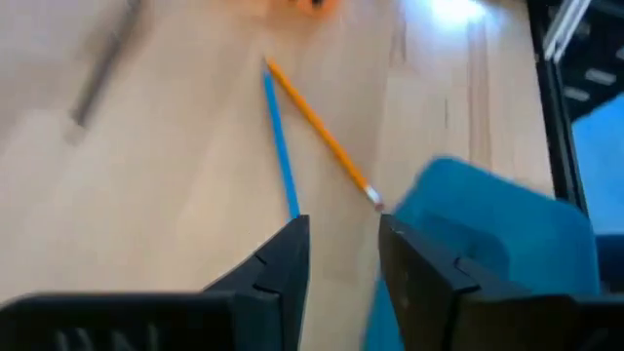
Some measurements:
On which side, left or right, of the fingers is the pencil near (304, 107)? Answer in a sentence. To reach the pencil near (304, 107), the hand has to go left.
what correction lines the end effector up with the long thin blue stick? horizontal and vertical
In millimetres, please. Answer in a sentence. For the TCP to aim directly at the long thin blue stick, the required in-plane correction is 49 mm left and 25 mm up.
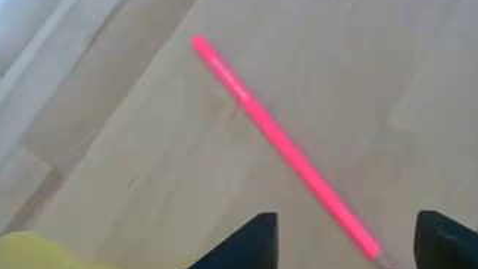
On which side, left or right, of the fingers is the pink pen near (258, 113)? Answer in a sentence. To reach the pink pen, the hand has to go left.
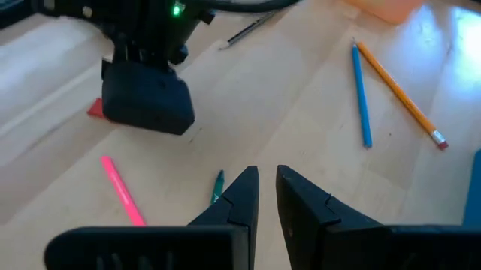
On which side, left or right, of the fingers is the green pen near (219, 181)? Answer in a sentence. To reach the green pen near (219, 181), the hand has to go left.
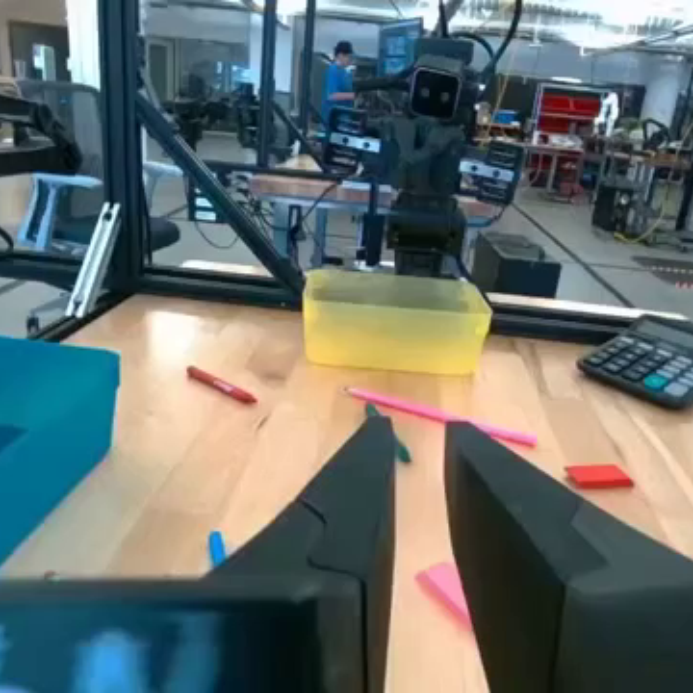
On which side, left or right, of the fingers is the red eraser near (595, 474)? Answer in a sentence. To reach the red eraser near (595, 474), the hand has to go right.
